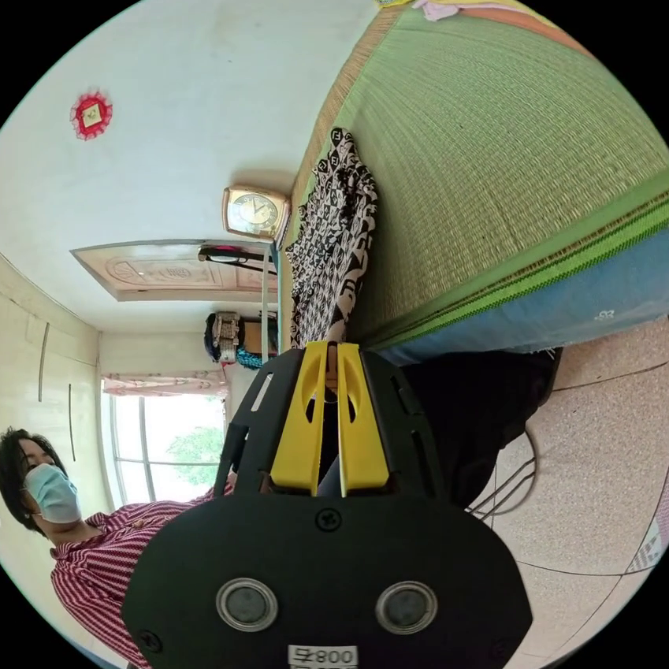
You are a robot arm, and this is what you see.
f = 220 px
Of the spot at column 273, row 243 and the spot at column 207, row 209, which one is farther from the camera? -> spot at column 273, row 243
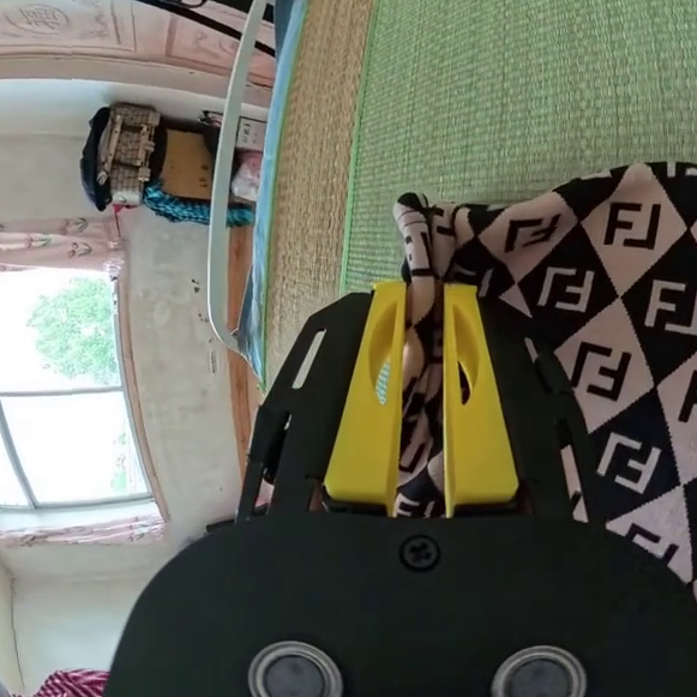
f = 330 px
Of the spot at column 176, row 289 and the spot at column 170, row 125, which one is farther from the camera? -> spot at column 176, row 289
